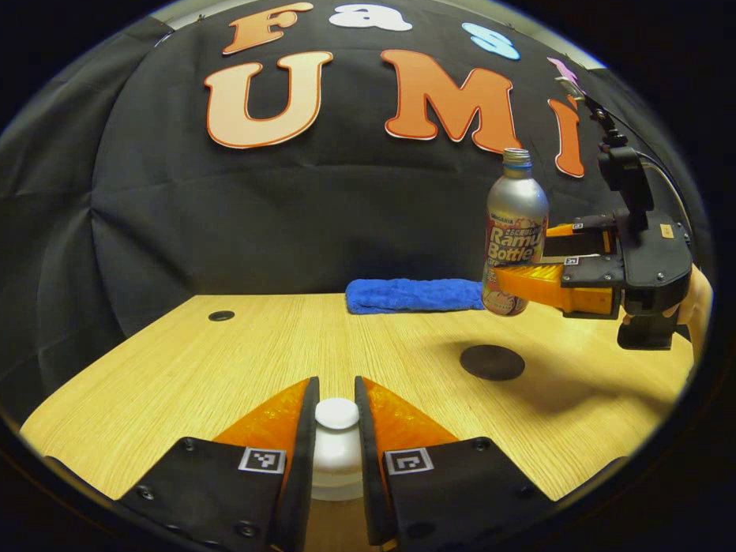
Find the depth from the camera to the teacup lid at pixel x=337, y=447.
87 millimeters
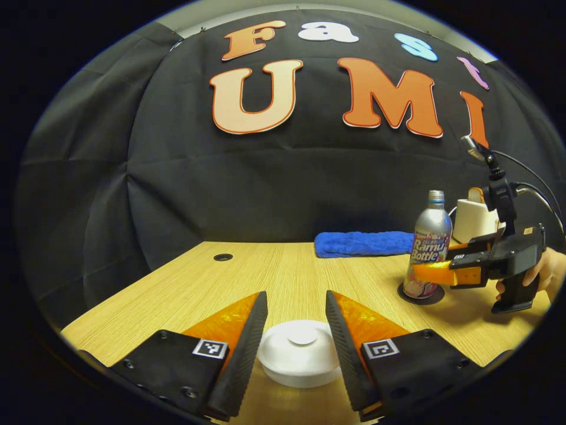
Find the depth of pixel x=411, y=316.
193 millimeters
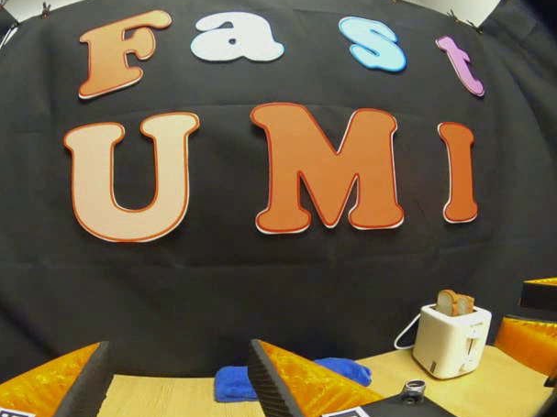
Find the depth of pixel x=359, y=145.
637 millimeters
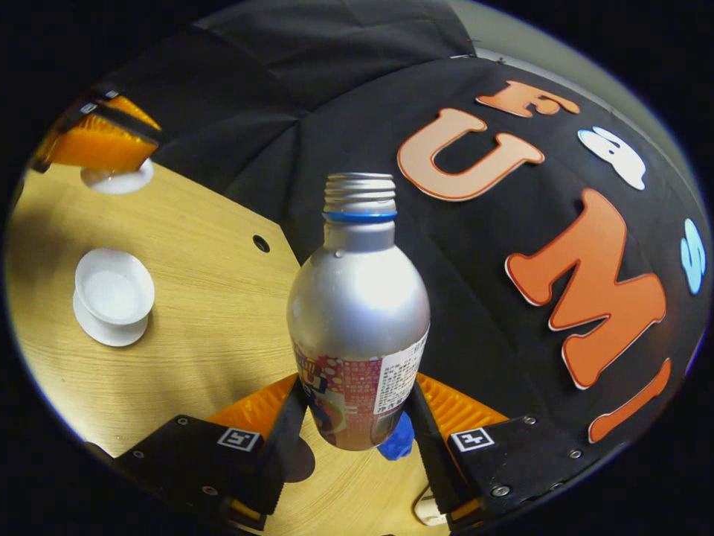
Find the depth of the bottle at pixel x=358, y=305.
75 millimeters
